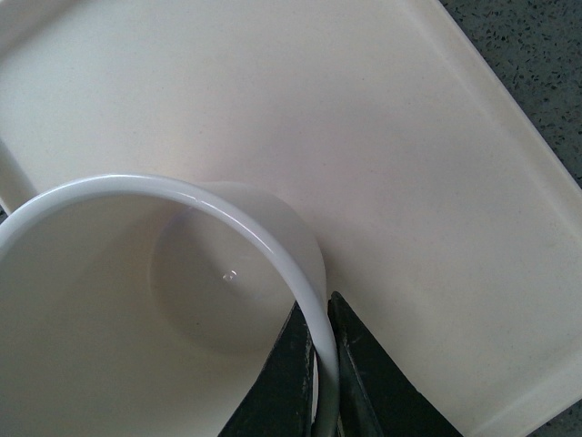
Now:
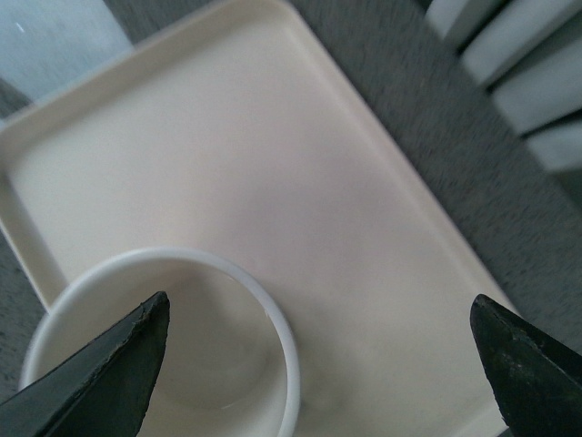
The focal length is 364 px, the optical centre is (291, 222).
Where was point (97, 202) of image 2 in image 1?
[72, 111]
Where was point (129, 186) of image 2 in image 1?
[111, 87]
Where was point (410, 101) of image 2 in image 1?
out of view
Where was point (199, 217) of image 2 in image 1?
[206, 124]
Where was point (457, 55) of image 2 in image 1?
out of view
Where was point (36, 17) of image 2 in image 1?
out of view
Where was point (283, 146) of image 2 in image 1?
[315, 17]
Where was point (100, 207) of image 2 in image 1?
[76, 117]
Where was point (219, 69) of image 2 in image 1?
out of view
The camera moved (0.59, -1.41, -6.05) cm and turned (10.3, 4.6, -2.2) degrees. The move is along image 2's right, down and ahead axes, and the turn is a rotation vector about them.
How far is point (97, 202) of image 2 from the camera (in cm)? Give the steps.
Match in image 1: (72, 111)
Lens distortion: small
With the camera's turn undone = (72, 111) rotated by (-10.3, -4.6, 2.2) degrees = (43, 167)
Disparity in x = 43 - 97 = -54 px
Pixels from centre = 43 - 291 = -248 px
Depth = (focal length * move right - pixels from centre * move ahead) / disparity = (364 * 0.59 - (-248) * (-6.05)) / (-54) = (214.76 - 1500.4) / (-54) = -1285.64 / (-54) = 23.8 cm
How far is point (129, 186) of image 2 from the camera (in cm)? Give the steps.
Match in image 1: (111, 87)
Lens distortion: small
With the camera's turn undone = (111, 87) rotated by (-10.3, -4.6, 2.2) degrees = (88, 146)
Disparity in x = 88 - 129 = -41 px
Pixels from centre = 88 - 291 = -203 px
Depth = (focal length * move right - pixels from centre * move ahead) / disparity = (364 * 0.59 - (-203) * (-6.05)) / (-41) = (214.76 - 1228.15) / (-41) = -1013.39 / (-41) = 24.7 cm
